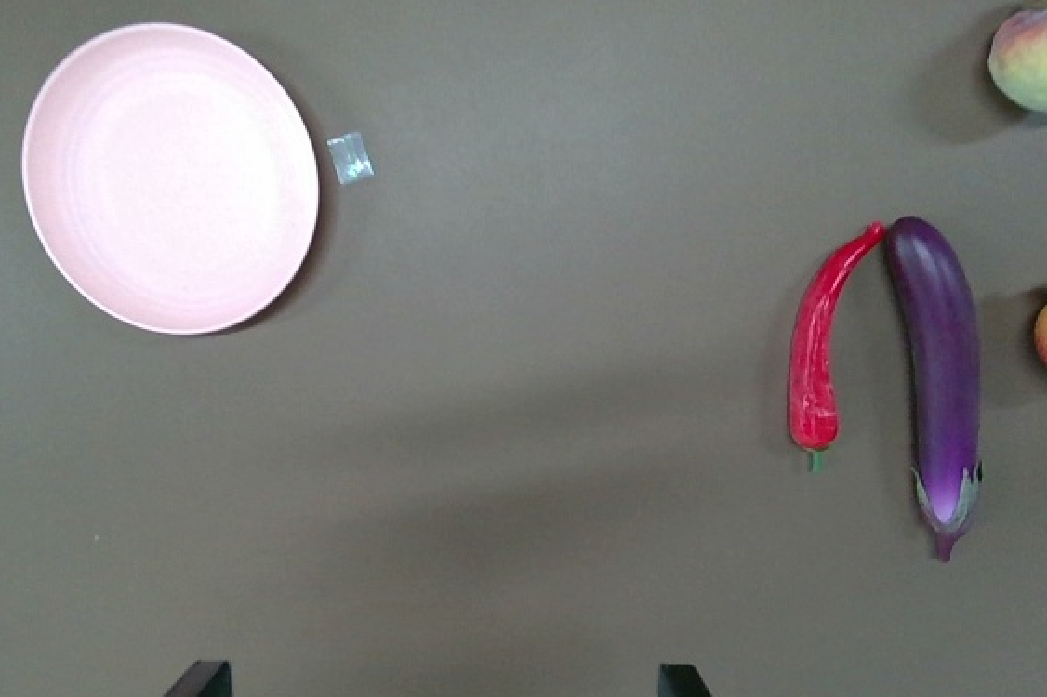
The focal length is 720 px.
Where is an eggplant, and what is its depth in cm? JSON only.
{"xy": [927, 274], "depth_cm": 46.4}
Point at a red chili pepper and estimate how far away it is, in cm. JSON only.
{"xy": [811, 389], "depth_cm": 49.8}
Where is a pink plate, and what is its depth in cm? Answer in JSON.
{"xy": [172, 166], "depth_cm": 48.5}
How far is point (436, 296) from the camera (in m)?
0.51
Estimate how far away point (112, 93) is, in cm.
47.1
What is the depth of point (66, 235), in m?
0.49
